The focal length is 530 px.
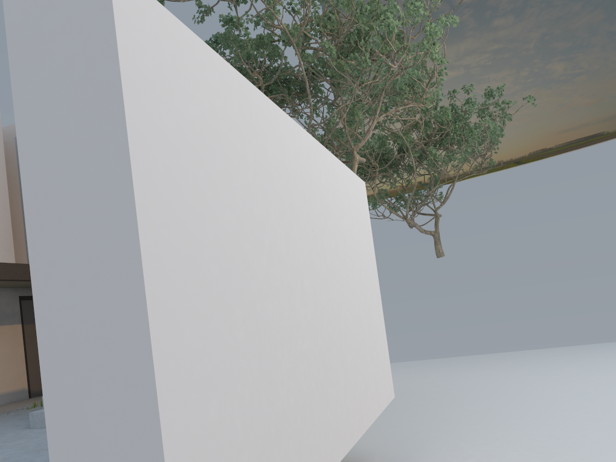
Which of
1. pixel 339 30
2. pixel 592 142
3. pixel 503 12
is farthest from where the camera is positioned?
pixel 503 12

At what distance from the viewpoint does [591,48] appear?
16385mm

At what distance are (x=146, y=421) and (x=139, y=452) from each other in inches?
4.4

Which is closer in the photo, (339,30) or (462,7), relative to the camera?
(339,30)

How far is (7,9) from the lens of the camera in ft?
6.93

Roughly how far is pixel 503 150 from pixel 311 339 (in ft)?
53.7

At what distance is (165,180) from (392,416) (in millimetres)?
6461

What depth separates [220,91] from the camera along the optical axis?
2697 mm

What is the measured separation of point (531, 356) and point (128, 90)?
11977 mm

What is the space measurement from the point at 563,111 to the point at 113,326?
58.2 ft

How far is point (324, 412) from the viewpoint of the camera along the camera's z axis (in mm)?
3335

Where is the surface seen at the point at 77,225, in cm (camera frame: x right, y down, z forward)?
(-83, -2, 192)

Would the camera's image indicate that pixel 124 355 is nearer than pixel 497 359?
Yes

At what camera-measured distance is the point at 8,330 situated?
33.0ft

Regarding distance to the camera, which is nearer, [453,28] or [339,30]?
[339,30]

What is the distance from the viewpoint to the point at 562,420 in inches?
242

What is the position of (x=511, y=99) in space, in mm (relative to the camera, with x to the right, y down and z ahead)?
(6662, -4266, 17960)

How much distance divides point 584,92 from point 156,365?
58.2 ft

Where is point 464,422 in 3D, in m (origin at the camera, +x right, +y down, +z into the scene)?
(2.01, 2.46, 6.66)

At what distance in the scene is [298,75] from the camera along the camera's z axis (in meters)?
8.28

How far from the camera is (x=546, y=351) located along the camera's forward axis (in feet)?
40.7

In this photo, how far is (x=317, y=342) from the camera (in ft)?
11.3

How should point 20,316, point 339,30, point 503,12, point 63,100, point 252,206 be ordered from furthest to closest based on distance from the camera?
1. point 503,12
2. point 20,316
3. point 339,30
4. point 252,206
5. point 63,100
